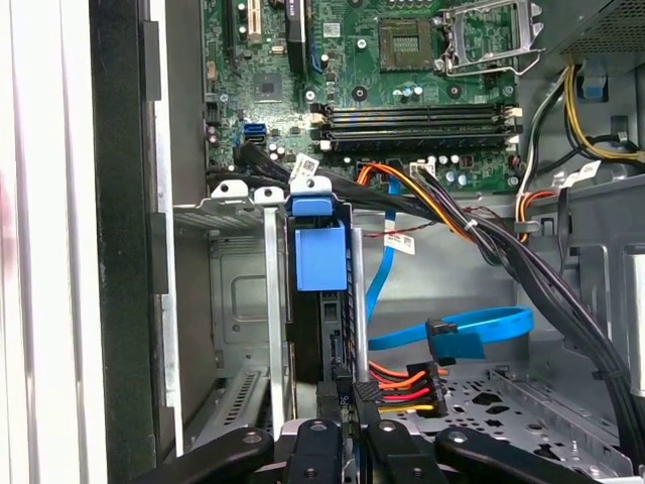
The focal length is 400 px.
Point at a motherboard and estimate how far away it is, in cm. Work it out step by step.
Pixel: (348, 85)
Edge pixels: (206, 96), (514, 96)
Span in pixels = 514 - 206 = 308 px
Real span ≈ 24.4 cm
Depth = focal length · real span / span in pixels = 400 · 24.4 / 308 = 31.7 cm
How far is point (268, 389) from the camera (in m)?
0.272
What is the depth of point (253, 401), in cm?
24.7
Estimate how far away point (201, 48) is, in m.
0.308
